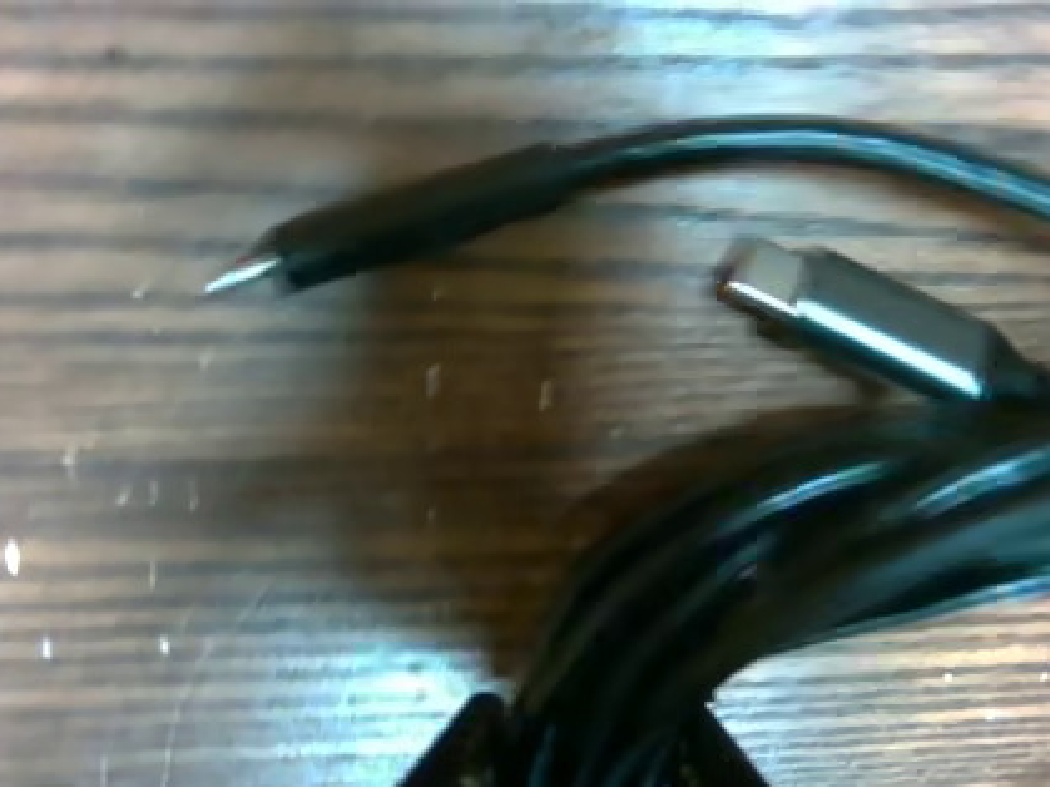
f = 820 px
Q1. How long is the silver plug at pixel (860, 322) at its longest point, in centimetres? Just the number.
A1. 3.9

Q2. Width of the silver plug at pixel (860, 322) please. In centimetres, please. Just the number.
A2. 1.0

Q3. Please tell me the depth of the silver plug at pixel (860, 322) as seen from the camera. In centimetres, please. Just the number.
A3. 9.3

